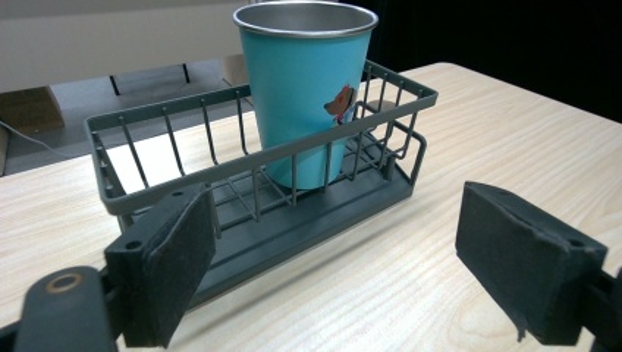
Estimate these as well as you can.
depth from camera for the point at (578, 147)
Round it.
Somewhere near 39 cm.
Is a teal metal cup visible?
yes
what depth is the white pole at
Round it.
I can't answer that: there isn't a white pole in the photo.
The point at (159, 56) is how far from the camera? Round it.
The camera is 134 cm from the point at (159, 56).
Does the photo show a small cartoon sticker?
yes
